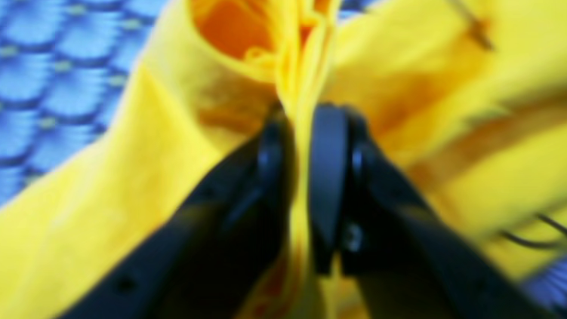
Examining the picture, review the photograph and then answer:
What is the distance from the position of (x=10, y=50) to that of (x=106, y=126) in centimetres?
6.0

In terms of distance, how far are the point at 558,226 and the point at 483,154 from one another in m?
0.04

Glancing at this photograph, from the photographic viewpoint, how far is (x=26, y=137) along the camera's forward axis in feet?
0.64

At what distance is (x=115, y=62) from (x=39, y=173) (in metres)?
0.06

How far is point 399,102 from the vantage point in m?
0.16

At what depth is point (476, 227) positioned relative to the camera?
0.496 ft

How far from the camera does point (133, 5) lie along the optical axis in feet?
0.63

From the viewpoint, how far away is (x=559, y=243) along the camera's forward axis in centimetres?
15.5

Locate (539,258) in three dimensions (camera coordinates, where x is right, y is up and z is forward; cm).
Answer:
(10.0, -3.9, 15.5)

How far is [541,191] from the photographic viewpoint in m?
0.15

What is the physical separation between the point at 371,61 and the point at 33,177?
15.9 centimetres

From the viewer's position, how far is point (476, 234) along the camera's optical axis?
0.496 ft

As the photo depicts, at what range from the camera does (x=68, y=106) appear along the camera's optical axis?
19.3 cm

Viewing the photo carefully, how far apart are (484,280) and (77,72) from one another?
0.19 meters

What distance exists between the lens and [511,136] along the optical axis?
15.1 cm

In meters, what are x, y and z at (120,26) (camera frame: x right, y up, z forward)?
(-0.075, 0.061, 0.193)

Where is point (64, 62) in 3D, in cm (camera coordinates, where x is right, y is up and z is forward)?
(-10.1, 4.5, 19.4)
